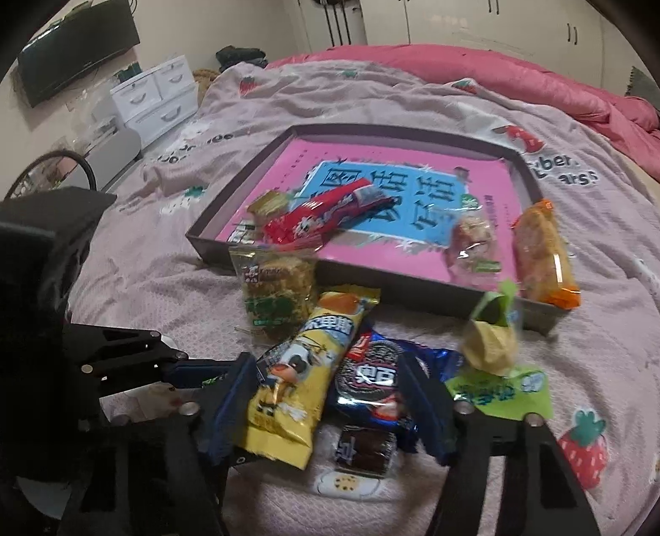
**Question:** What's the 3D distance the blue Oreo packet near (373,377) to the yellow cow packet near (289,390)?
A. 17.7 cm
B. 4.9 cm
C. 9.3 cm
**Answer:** B

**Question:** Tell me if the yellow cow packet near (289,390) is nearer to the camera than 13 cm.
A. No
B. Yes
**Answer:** B

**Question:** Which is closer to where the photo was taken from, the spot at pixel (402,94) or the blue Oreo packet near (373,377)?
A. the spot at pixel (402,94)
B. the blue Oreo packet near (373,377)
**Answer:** B

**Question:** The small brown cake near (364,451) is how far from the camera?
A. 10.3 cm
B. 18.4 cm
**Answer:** A

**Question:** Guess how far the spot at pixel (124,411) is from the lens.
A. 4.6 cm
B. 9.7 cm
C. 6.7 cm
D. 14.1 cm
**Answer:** D

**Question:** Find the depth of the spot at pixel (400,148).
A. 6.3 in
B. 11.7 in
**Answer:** B

